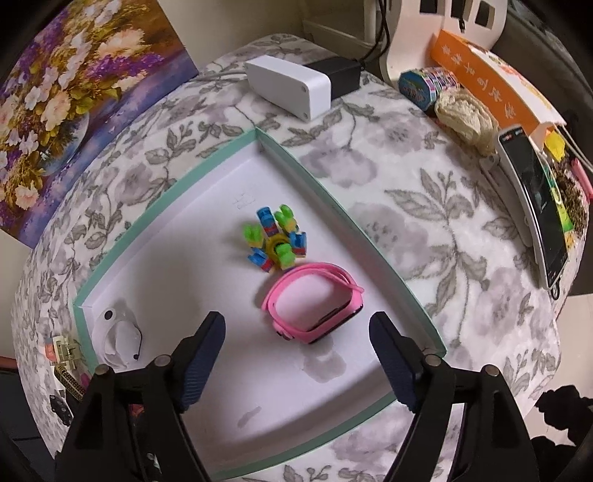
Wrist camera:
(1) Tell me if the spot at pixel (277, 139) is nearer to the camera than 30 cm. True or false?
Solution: true
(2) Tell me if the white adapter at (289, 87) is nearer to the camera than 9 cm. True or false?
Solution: false
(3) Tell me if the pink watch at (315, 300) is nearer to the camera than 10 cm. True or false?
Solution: false
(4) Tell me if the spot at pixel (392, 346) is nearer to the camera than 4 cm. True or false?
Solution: false
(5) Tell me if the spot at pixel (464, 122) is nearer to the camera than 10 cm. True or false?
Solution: false
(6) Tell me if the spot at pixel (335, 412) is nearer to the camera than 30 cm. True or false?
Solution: true
